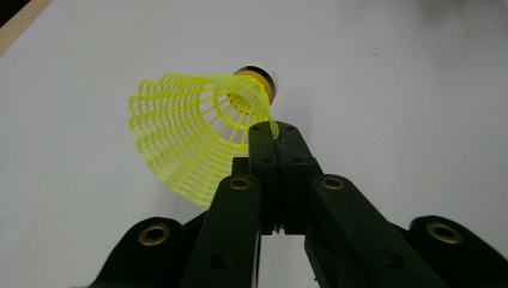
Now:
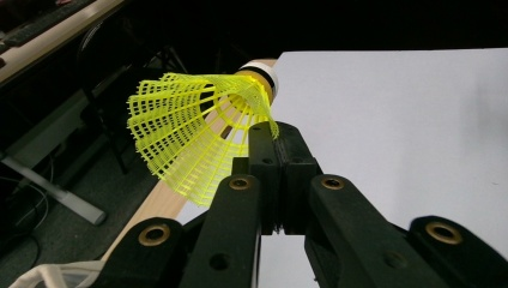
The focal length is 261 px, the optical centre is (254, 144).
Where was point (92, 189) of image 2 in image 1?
out of view
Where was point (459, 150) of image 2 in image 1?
[336, 21]
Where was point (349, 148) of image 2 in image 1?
[193, 34]
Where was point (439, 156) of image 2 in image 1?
[311, 31]
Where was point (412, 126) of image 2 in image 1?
[281, 0]
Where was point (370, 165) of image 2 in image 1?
[219, 52]
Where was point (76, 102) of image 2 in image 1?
out of view
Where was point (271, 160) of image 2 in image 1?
on the gripper
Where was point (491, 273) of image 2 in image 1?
on the gripper
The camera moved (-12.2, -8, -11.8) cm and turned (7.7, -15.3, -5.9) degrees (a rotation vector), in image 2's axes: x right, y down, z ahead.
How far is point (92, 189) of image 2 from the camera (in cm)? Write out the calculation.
In image 1: out of view, so can't triangulate
Depth by eye ≈ 147.7 cm
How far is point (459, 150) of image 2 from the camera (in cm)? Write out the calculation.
In image 1: (336, 21)
Lens distortion: small
Without the rotation = (336, 21) rotated by (-7.7, 15.3, 5.9) degrees = (427, 62)
Shift in y = 62 − 150 = -88 px
Pixels from centre = 62 − 144 = -82 px
Depth = (focal length × move down − pixels from centre × move ahead) ÷ shift = (261 × (-8) − (-82) × (-11.8)) ÷ (-88) = (-2088 − 967.6) ÷ (-88) = -3055.6 ÷ (-88) = 34.7 cm
